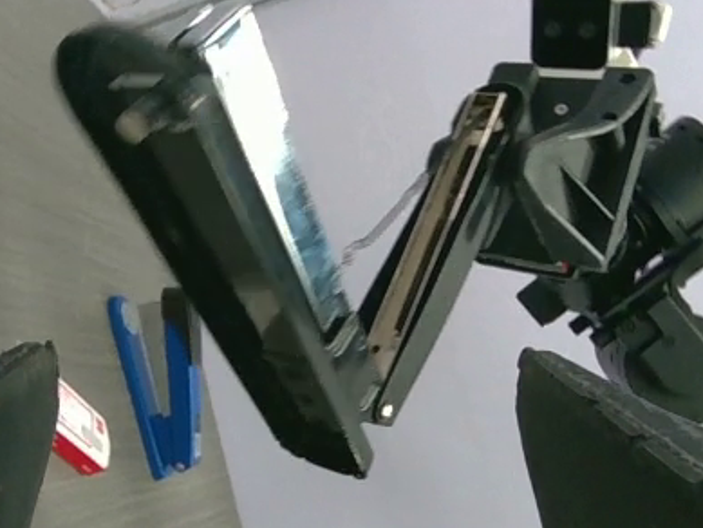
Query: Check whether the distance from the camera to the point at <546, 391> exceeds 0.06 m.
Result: yes
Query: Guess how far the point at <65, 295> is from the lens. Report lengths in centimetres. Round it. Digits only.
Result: 55
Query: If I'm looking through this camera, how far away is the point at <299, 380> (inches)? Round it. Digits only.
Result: 8
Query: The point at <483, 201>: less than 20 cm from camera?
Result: no
